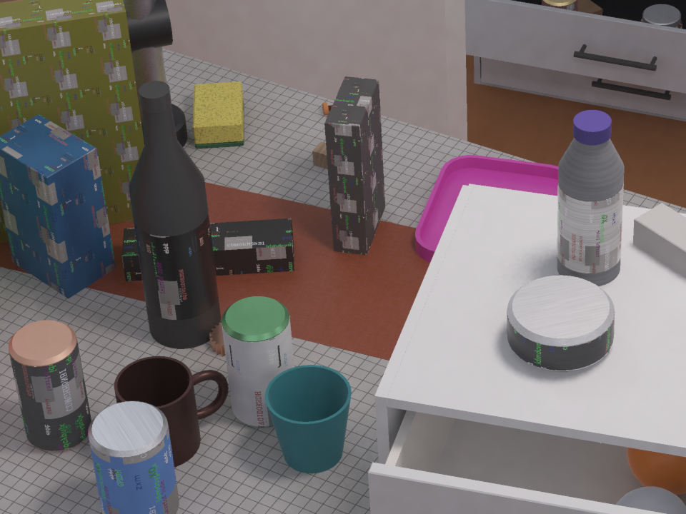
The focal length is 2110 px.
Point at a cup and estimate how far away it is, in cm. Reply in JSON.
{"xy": [309, 415], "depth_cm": 207.4}
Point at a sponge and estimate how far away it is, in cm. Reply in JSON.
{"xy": [218, 115], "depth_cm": 246.0}
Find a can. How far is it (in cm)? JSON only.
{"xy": [50, 385], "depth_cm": 202.5}
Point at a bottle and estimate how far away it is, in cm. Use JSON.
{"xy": [590, 202], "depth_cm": 168.8}
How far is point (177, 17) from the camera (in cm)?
374.8
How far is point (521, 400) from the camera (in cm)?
164.3
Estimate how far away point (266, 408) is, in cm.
207.6
